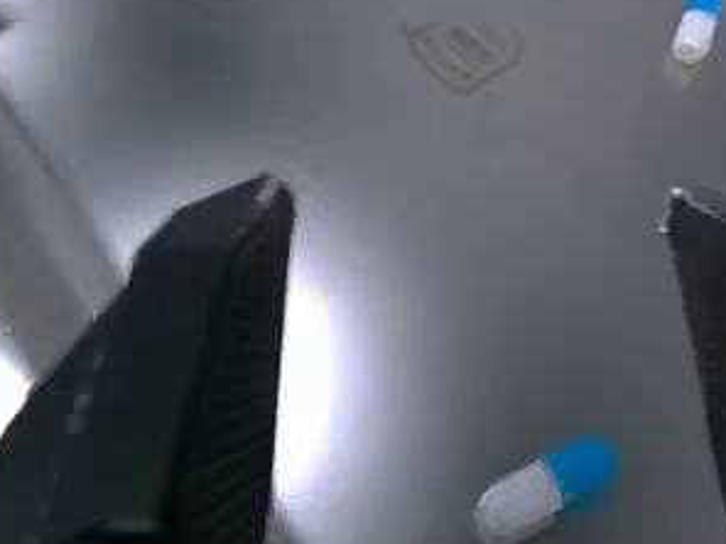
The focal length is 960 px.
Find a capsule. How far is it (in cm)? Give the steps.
Pixel: (523, 506)
Endpoints: (476, 532), (611, 452)
Span in the image = √((611 − 476)² + (532 − 452)²) = 157 px
True span ≈ 2.3 cm
Depth = focal length × true span / span in the image = 960 × 2.3 / 157 = 14.1 cm
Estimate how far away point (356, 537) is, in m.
0.14
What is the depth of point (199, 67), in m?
0.20
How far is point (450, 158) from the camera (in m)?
0.18
